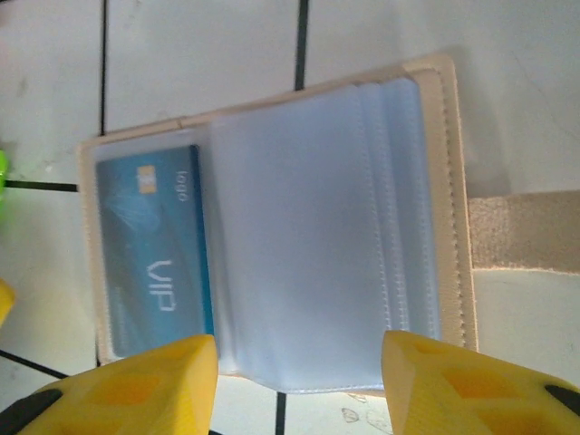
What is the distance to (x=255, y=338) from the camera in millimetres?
129

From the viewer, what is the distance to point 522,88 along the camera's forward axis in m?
0.100

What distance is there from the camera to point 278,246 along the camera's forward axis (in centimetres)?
12.5

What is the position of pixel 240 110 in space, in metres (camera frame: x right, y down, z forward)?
(-0.019, -0.042, 0.137)

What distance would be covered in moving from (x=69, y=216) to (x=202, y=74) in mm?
102

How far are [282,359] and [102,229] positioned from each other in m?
0.096

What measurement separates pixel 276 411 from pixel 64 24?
0.671ft

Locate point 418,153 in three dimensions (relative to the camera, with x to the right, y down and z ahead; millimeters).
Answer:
(40, -21, 111)

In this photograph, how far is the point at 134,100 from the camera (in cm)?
15.9

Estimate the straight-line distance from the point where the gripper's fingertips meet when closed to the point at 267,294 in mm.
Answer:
36

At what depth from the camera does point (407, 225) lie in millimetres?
109

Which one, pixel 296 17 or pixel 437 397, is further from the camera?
pixel 296 17

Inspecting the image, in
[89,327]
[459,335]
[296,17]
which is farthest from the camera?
[89,327]

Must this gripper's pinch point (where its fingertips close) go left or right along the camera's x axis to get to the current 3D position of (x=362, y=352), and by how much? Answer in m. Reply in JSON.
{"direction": "right", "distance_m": 0.021}

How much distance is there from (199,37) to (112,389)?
130mm

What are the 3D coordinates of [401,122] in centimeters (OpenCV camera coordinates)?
(3.5, -3.1, 11.3)

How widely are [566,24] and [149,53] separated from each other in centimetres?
14.9

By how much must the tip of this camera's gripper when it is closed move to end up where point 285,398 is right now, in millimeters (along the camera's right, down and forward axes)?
(-4, 33, 42)

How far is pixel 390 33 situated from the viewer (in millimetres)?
114

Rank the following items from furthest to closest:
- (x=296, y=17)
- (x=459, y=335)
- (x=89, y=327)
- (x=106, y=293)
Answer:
(x=89, y=327), (x=106, y=293), (x=296, y=17), (x=459, y=335)

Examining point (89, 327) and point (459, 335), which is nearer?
point (459, 335)

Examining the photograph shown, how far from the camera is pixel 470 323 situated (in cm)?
10.3

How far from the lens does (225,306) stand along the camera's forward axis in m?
0.133

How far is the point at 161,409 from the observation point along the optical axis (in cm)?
6.0

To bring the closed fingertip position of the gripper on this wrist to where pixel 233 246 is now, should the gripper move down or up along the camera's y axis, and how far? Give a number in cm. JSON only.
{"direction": "up", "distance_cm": 2.5}

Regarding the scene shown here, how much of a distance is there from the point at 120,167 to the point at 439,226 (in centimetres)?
12.6
